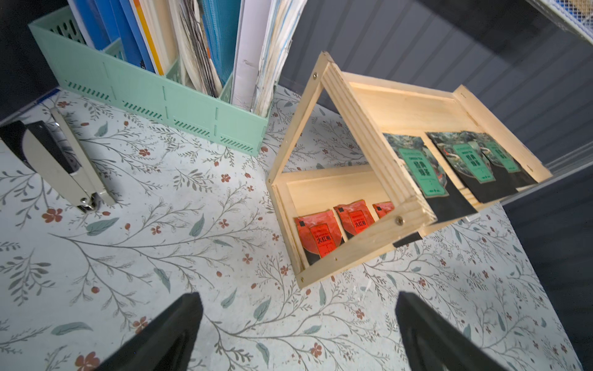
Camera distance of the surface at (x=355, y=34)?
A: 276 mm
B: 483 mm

B

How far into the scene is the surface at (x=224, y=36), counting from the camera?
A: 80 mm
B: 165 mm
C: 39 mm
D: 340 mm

D

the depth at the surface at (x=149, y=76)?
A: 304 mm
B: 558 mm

A

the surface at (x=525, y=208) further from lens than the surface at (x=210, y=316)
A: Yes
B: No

A

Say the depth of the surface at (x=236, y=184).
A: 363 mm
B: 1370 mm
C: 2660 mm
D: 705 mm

A

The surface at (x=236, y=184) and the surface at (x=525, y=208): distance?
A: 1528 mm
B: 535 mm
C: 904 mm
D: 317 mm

C

